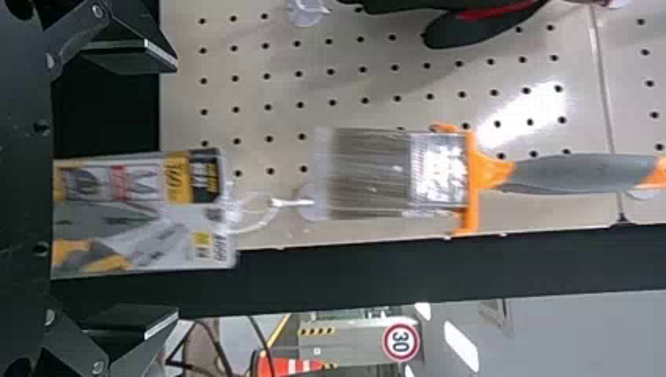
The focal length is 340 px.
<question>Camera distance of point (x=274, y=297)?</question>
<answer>roughly 32.1 cm</answer>
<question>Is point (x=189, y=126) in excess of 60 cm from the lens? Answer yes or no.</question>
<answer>no</answer>
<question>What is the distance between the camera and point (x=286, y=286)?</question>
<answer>roughly 32.1 cm</answer>
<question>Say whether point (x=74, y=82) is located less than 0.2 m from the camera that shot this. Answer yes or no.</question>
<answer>no</answer>
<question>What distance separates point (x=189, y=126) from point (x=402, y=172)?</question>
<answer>roughly 20.6 cm</answer>
